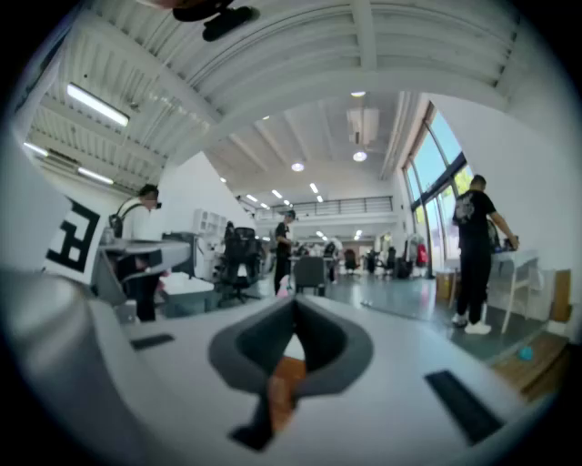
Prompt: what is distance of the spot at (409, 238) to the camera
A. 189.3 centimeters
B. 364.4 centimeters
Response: B.

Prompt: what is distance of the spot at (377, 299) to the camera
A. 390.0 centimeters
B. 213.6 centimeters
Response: B.

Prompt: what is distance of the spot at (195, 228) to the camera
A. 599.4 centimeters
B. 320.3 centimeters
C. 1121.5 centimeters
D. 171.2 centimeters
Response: B.

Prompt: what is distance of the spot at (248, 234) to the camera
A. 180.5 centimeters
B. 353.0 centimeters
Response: A.

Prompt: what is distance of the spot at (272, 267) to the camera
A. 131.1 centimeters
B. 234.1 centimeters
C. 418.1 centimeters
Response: B.

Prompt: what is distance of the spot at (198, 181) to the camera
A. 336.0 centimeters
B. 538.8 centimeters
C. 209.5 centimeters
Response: A.

